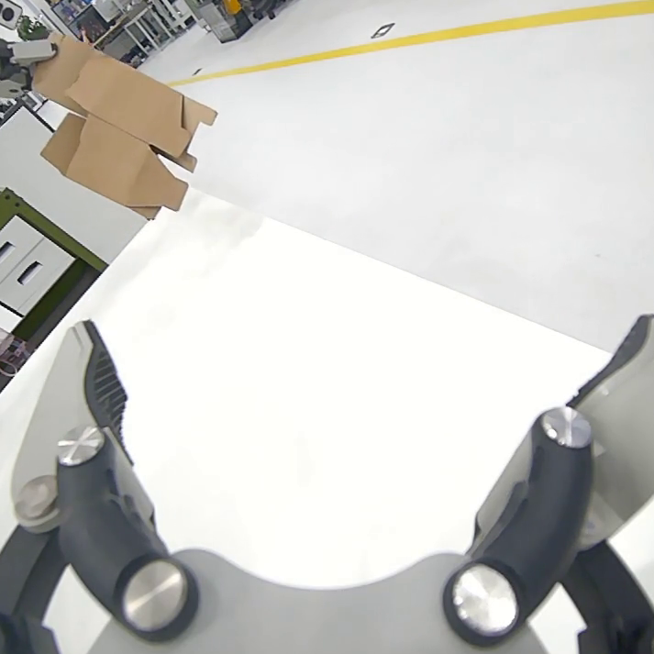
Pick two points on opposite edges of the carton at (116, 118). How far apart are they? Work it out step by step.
Physical size ≈ 15.4 cm
Endpoints: (82, 184), (141, 72)
Size in the image = √((141 - 82)² + (184 - 72)²) = 127 px
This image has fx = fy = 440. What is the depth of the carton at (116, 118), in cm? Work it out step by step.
Depth = focal length · physical size / size in the image = 440 · 15.4 / 127 = 53.4 cm
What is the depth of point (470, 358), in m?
0.33
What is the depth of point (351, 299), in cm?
42.9
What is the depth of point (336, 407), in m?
0.36
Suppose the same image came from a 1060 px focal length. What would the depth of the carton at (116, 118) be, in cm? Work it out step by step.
Depth = focal length · physical size / size in the image = 1060 · 15.4 / 127 = 128.5 cm
